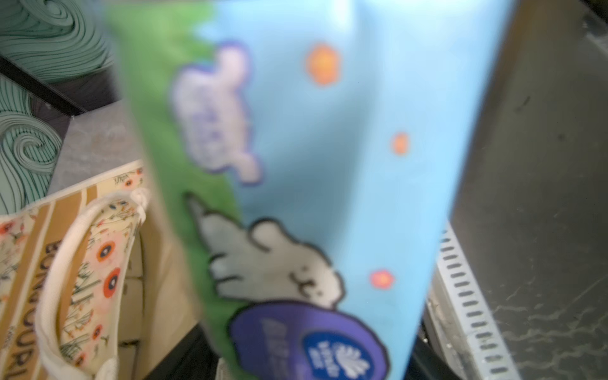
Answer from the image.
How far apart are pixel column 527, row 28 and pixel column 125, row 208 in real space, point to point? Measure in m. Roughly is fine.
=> Looks like 0.73 m.
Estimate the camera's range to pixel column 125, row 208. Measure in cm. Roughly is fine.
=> Approximately 28 cm.
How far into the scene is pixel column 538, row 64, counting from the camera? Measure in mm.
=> Looks like 368 mm.
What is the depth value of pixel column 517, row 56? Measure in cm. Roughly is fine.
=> 38 cm.
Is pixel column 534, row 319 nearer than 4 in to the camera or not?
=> No.
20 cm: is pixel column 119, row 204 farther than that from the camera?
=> Yes.
